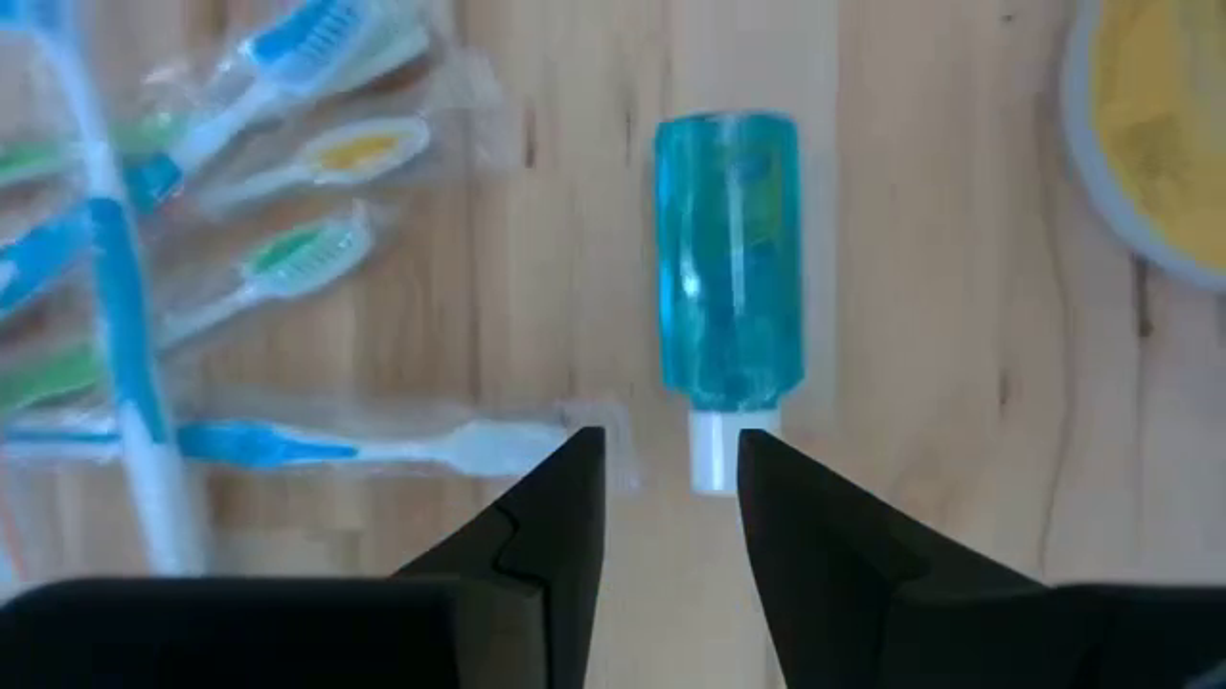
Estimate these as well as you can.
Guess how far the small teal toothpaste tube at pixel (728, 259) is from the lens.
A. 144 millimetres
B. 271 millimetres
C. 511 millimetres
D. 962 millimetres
A. 144 millimetres
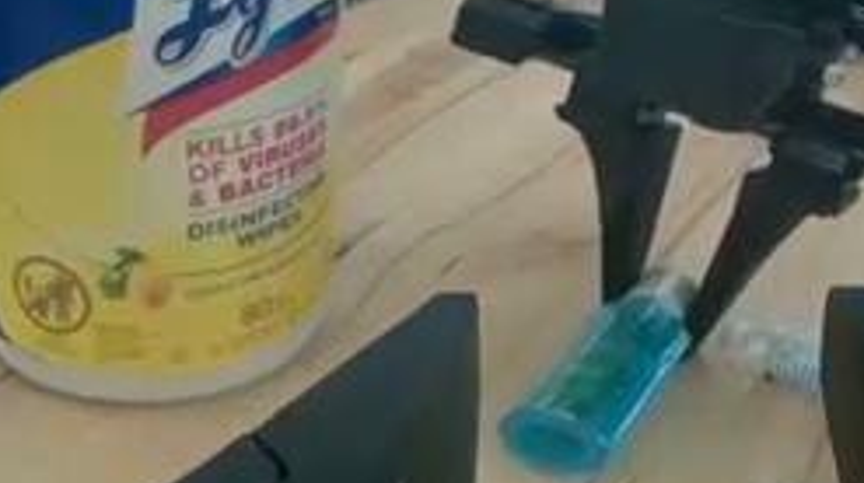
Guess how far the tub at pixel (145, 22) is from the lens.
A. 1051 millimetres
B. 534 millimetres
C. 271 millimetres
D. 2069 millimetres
C. 271 millimetres
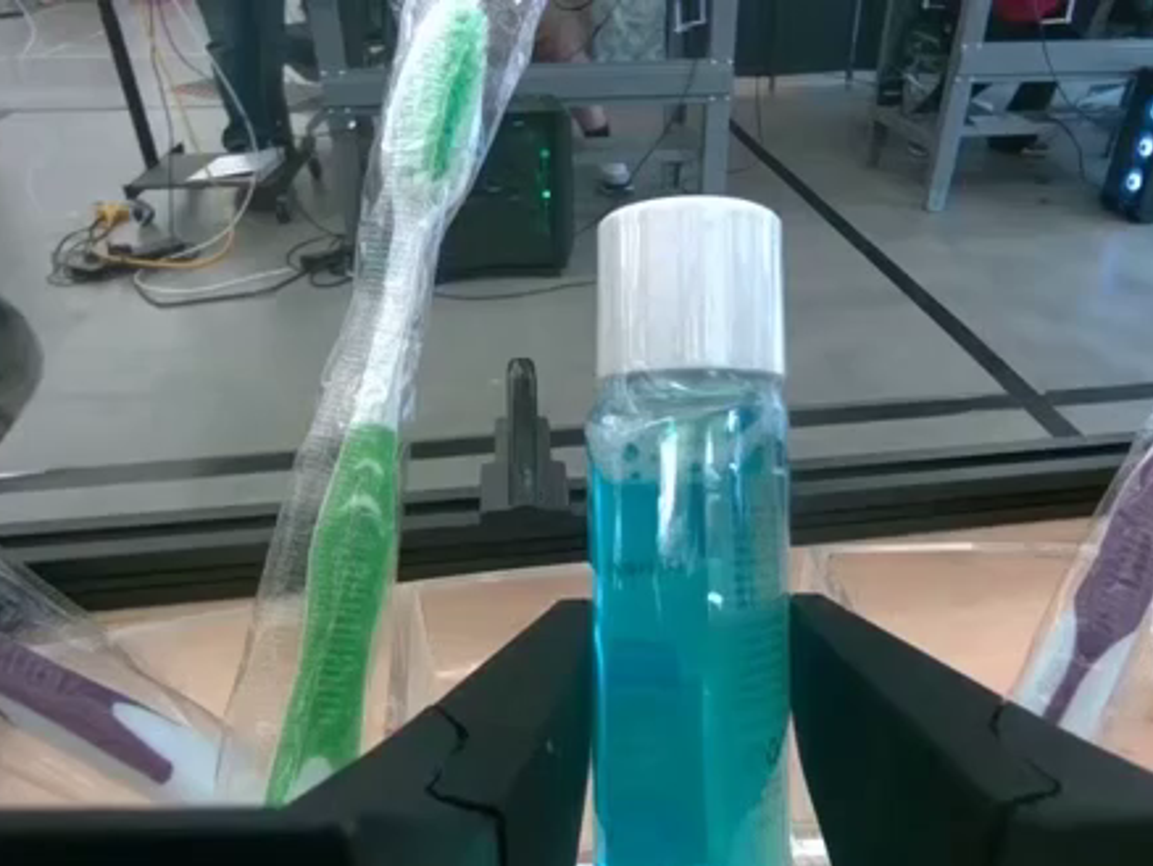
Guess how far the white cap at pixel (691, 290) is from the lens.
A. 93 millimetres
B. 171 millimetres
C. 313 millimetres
A. 93 millimetres
